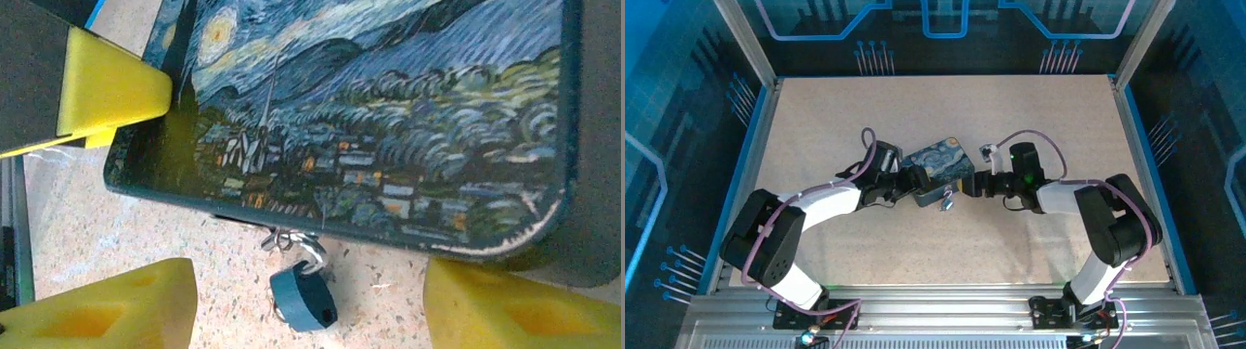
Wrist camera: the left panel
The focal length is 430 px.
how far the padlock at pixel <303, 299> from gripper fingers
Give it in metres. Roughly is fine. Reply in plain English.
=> Measured from the fingertips, the padlock at pixel <303, 299> is 0.07m away.
